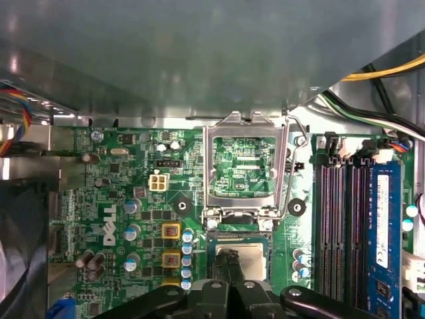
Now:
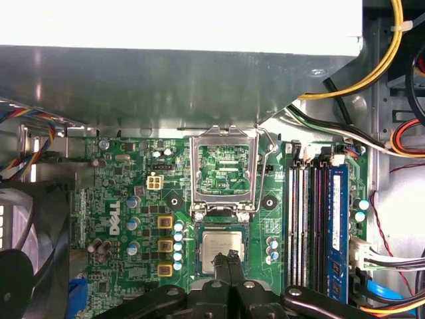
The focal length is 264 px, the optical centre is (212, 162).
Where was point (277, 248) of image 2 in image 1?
[307, 263]
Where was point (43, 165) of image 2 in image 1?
[20, 159]
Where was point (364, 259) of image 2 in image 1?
[418, 279]
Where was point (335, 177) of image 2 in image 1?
[379, 176]
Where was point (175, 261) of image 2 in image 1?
[183, 279]
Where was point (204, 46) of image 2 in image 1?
out of view
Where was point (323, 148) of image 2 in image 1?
[365, 142]
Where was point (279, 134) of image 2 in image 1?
[307, 126]
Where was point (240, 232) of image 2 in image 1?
[260, 244]
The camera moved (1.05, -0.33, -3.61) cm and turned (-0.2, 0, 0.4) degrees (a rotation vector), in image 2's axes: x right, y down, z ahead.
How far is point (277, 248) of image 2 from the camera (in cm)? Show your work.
Match in image 1: (307, 263)
Lens distortion: small
Without the rotation = (307, 263) rotated by (0.2, 0, -0.4) degrees = (308, 261)
Disparity in x = 308 - 277 = 31 px
Pixels from centre = 308 - 212 = 96 px
Depth = (focal length * move right - pixels from centre * move ahead) / disparity = (264 * 1.05 - 96 * (-3.61)) / 31 = (277.2 - (-346.56)) / 31 = 623.76 / 31 = 20.1 cm
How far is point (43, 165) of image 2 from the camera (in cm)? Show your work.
Match in image 1: (20, 159)
Lens distortion: small
Without the rotation = (20, 159) rotated by (0.2, 0, -0.4) degrees = (20, 159)
Disparity in x = 20 - 43 = -23 px
Pixels from centre = 20 - 212 = -192 px
Depth = (focal length * move right - pixels from centre * move ahead) / disparity = (264 * 1.05 - (-192) * (-3.61)) / (-23) = (277.2 - 693.12) / (-23) = -415.92 / (-23) = 18.1 cm
